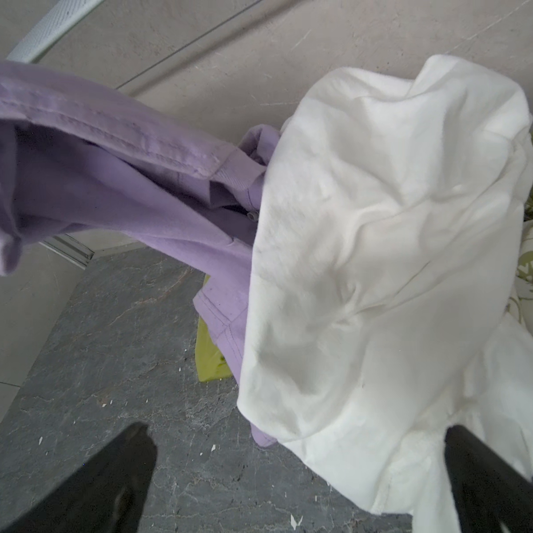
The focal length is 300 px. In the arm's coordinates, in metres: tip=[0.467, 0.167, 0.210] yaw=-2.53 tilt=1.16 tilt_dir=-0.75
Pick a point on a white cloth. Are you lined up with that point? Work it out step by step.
White cloth: pixel (406, 147)
Where the gripper would land if lowered straight down: (371, 466)
Offset right in the picture: about 0.063 m
Offset up in the picture: about 0.155 m
Picture right, in the arm's axes = (cos(yaw), sin(yaw)) = (cos(-2.53), sin(-2.53)) = (-0.819, -0.574)
Picture up, in the arm's axes = (-sin(yaw), cos(yaw)) = (0.574, -0.819)
Move = offset right * picture right + offset up * picture up = 0.063 * (-0.819, -0.574) + 0.155 * (0.574, -0.819) = (0.037, -0.163) m
Target = tip + move = (0.467, 0.167) + (0.037, -0.163) = (0.504, 0.004) m
Distance to move = sqrt(0.037^2 + (-0.163)^2) = 0.167 m
Lined up (within 0.02 m)? 0.167 >= 0.02, so no
